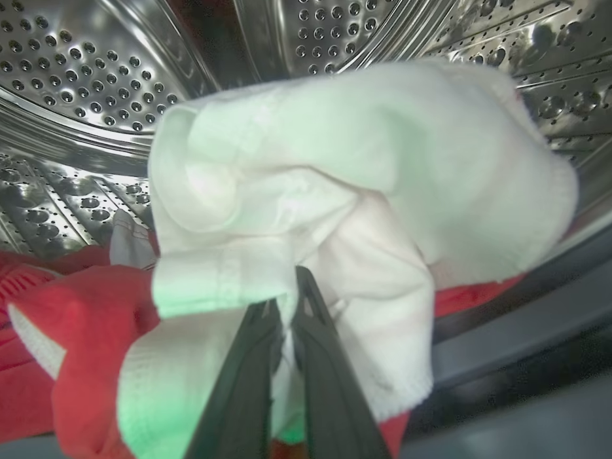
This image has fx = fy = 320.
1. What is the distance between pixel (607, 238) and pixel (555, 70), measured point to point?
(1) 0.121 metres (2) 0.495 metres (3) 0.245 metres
1
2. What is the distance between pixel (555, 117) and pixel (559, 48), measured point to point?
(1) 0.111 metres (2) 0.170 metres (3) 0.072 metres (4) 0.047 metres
4
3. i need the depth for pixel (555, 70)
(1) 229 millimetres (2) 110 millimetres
1
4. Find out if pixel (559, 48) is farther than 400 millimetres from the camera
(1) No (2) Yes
1
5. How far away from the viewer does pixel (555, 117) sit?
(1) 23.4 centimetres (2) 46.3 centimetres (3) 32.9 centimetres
1
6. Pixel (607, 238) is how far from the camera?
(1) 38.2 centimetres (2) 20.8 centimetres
2
